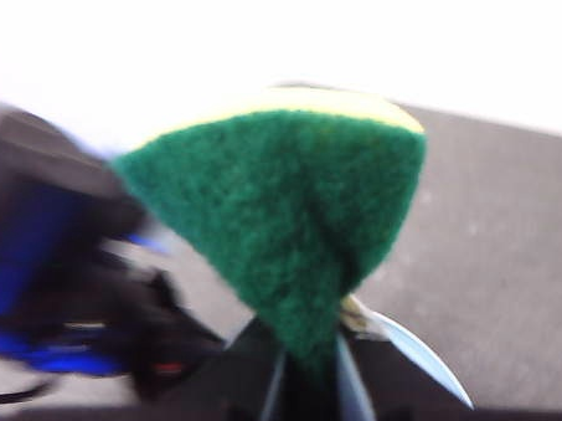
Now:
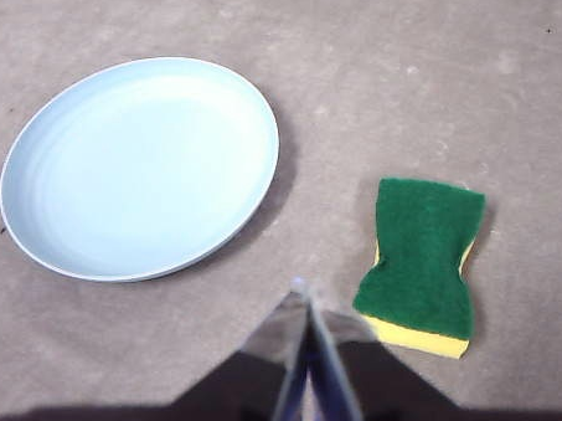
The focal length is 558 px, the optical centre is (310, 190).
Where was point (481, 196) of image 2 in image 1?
out of view
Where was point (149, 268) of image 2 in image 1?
out of view
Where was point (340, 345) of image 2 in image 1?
on the gripper
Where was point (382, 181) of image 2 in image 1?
out of view
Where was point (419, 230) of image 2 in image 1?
out of view
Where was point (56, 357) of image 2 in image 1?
out of view
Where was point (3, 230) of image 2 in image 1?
out of view
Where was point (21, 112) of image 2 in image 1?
hidden
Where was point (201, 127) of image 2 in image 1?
out of view
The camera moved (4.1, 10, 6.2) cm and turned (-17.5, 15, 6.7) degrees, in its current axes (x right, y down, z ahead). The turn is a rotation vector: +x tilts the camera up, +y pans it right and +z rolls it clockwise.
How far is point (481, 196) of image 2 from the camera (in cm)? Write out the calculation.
Same point in image 1: out of view, so can't triangulate
Estimated depth: about 35.1 cm
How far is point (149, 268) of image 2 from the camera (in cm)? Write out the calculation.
Same point in image 1: out of view, so can't triangulate
Estimated depth: about 36.3 cm
